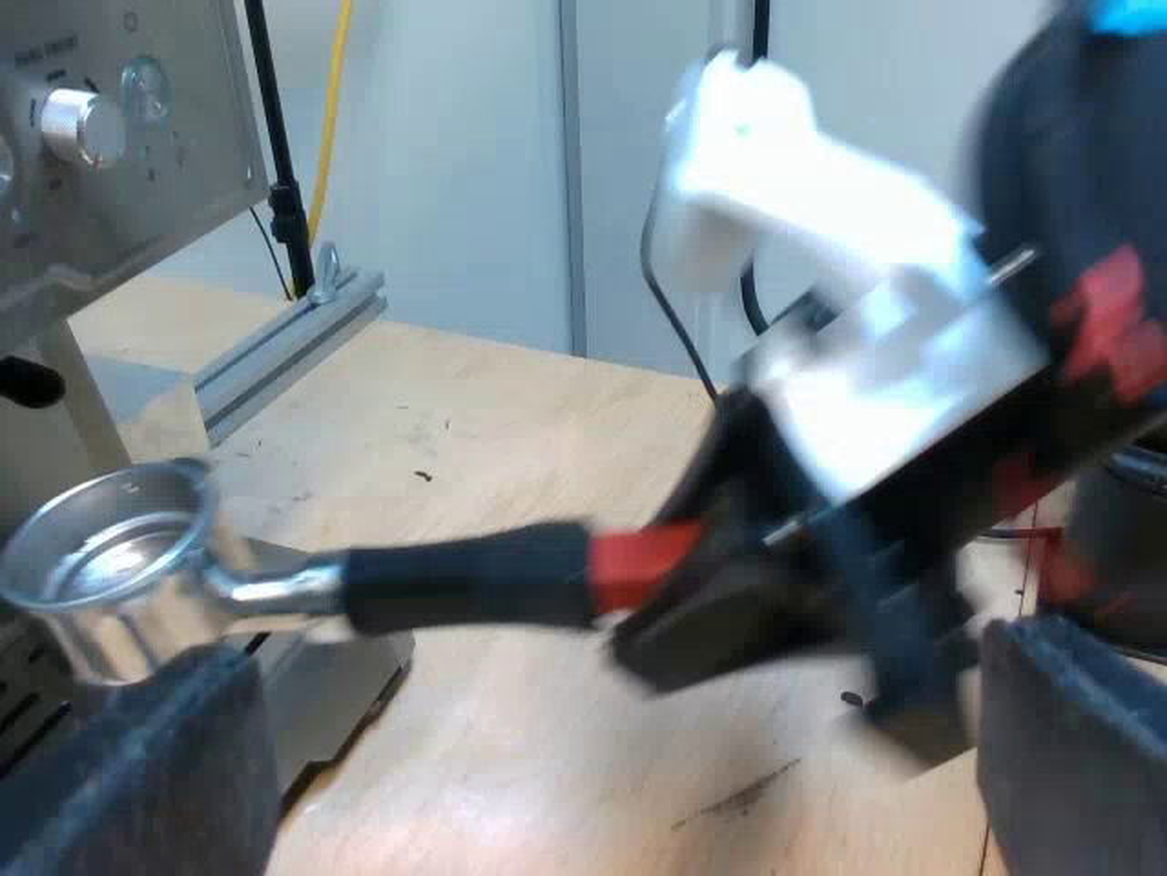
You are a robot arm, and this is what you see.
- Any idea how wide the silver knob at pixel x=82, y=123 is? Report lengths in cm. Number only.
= 2.1
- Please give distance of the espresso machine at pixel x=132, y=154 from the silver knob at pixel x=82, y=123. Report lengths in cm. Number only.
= 3.2
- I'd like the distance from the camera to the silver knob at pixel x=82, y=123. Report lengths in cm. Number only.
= 27.8
